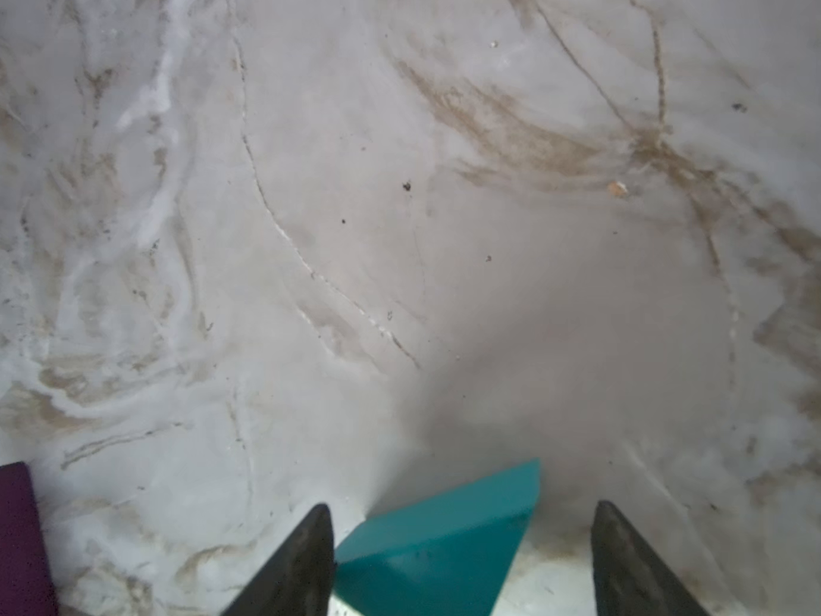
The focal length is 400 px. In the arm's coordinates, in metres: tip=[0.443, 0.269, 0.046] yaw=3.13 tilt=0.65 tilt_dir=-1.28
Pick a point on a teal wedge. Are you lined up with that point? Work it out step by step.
Teal wedge: pixel (439, 561)
Going straight down, the gripper lands at: (467, 526)
Offset right in the image ≈ -0.004 m
Offset up in the image ≈ -0.005 m
Image right, in the arm's axes = (cos(yaw), sin(yaw)) = (cos(3.13), sin(3.13)) = (-1.000, 0.012)
Image up, in the arm's axes = (-sin(yaw), cos(yaw)) = (-0.012, -1.000)
Move = offset right × image right + offset up × image up = -0.004 × (-1.000, 0.012) + (-0.005) × (-0.012, -1.000) = (0.004, 0.005) m
Goal = tip + move = (0.443, 0.269) + (0.004, 0.005) = (0.447, 0.274) m
Length of the move = √(0.004² + 0.005²) = 0.006 m
Lined up (within 0.02 m)? 0.006 < 0.02, so yes
